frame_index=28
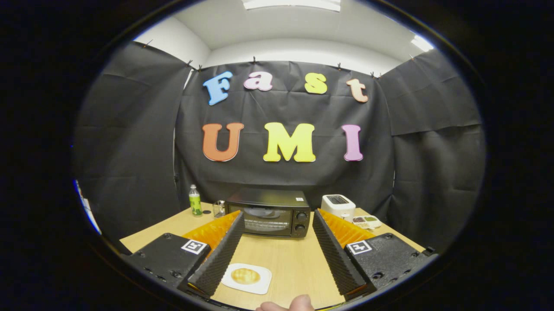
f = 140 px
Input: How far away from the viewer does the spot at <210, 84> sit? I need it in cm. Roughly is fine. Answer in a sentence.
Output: The spot at <210, 84> appears at a camera distance of 90 centimetres.
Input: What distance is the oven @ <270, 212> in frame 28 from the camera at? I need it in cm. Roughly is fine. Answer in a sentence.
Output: The estimated depth of the oven @ <270, 212> in frame 28 from the camera is 48 centimetres.
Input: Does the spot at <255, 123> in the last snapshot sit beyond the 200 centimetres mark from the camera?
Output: Nope.
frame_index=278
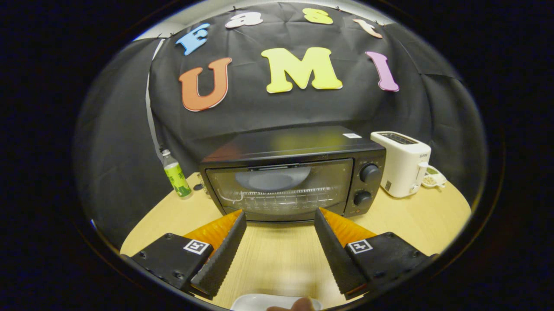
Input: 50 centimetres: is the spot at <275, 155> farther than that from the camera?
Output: Nope.
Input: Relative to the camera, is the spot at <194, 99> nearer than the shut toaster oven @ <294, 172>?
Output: Nope.
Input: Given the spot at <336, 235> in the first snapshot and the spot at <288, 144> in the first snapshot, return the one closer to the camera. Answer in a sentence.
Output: Comparing the spot at <336, 235> in the first snapshot with the spot at <288, 144> in the first snapshot, the nearer to the camera is the spot at <336, 235> in the first snapshot.
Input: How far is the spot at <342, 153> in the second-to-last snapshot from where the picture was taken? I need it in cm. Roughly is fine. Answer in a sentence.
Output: As far as I can tell, the spot at <342, 153> in the second-to-last snapshot is 92 centimetres from the camera.
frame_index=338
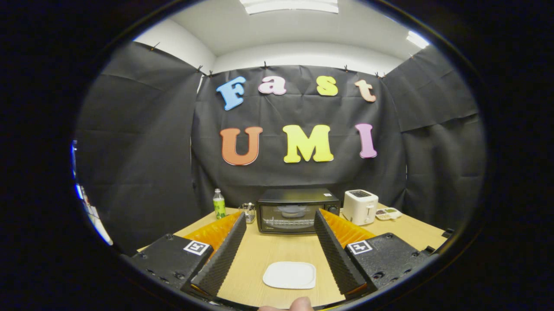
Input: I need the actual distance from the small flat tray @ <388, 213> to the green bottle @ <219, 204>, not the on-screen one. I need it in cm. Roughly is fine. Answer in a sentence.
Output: The 3D distance between the small flat tray @ <388, 213> and the green bottle @ <219, 204> comes to 92 centimetres.
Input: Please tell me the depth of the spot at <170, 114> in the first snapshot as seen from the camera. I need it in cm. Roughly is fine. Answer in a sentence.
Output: The camera is separated from the spot at <170, 114> in the first snapshot by 74 centimetres.
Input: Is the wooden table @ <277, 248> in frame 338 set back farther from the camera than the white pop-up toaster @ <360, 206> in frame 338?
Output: Nope.
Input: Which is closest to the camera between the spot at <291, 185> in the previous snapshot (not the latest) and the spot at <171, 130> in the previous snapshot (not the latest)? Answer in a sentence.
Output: Of the spot at <291, 185> in the previous snapshot (not the latest) and the spot at <171, 130> in the previous snapshot (not the latest), the shallower in depth is the spot at <291, 185> in the previous snapshot (not the latest).
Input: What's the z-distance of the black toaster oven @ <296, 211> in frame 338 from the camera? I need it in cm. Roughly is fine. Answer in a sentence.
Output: Relative to the camera, the black toaster oven @ <296, 211> in frame 338 sits at a depth of 47 centimetres.
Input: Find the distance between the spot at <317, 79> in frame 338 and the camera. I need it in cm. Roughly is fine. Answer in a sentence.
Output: Measured from the camera, the spot at <317, 79> in frame 338 is 100 centimetres away.
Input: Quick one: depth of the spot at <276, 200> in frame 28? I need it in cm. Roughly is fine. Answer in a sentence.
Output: The spot at <276, 200> in frame 28 sits 55 centimetres from the camera.
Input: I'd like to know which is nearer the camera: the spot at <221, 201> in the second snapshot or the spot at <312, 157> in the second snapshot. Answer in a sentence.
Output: Comparing how far the spot at <221, 201> in the second snapshot and the spot at <312, 157> in the second snapshot are from the camera, the nearer is the spot at <312, 157> in the second snapshot.
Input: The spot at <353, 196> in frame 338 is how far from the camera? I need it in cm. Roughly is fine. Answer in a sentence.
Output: As far as I can tell, the spot at <353, 196> in frame 338 is 60 centimetres from the camera.
